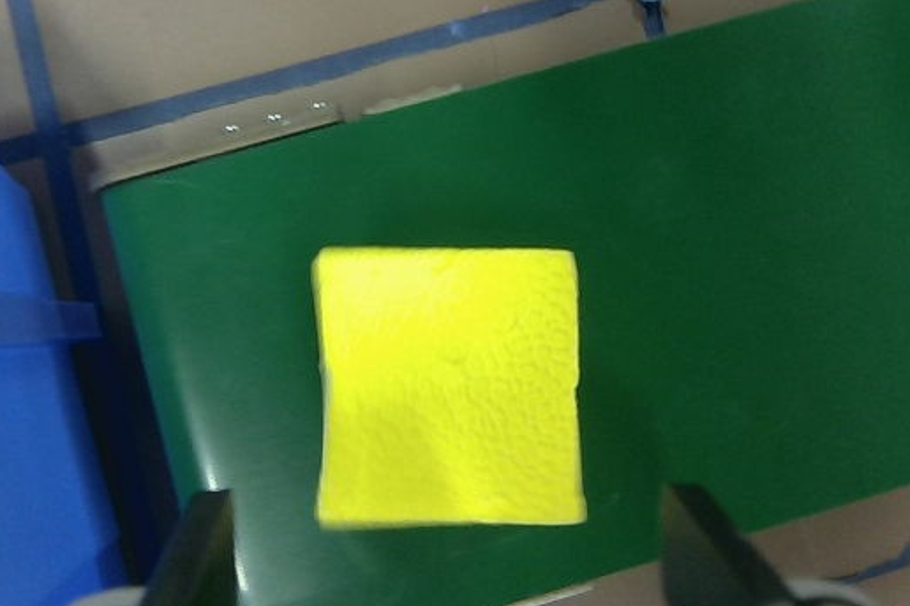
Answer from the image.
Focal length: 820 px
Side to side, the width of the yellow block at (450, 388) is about 7.0 centimeters.
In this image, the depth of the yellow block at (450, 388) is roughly 22.0 centimeters.
